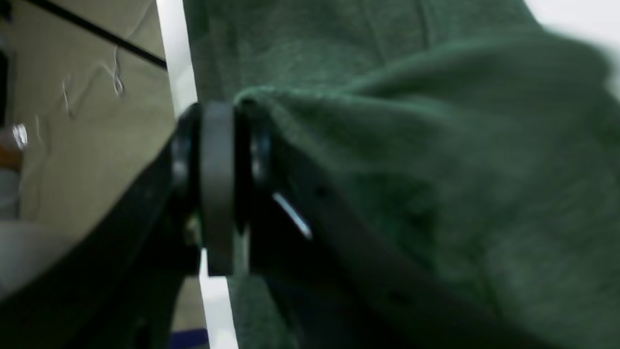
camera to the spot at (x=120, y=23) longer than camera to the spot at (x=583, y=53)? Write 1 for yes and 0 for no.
1
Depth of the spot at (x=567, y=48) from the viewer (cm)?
14.6
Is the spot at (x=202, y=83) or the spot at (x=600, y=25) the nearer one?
spot at (x=600, y=25)
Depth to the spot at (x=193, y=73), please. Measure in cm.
22.5
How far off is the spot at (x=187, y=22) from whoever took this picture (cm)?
22.9
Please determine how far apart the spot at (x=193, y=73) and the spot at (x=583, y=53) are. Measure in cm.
17.6
